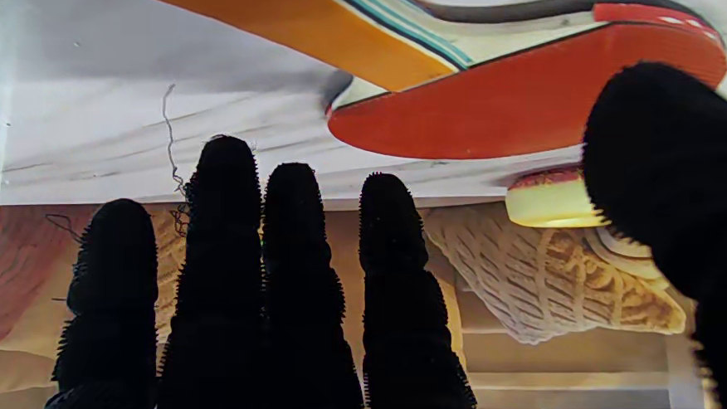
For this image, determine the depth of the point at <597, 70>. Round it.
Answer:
Approximately 17 cm.
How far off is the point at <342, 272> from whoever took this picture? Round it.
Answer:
Approximately 57 cm.
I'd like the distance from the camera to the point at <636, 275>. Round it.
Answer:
Maybe 57 cm.
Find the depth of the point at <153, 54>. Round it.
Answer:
Looks like 14 cm.
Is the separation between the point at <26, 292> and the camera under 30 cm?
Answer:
No.
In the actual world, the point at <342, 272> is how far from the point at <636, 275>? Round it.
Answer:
Close to 34 cm.
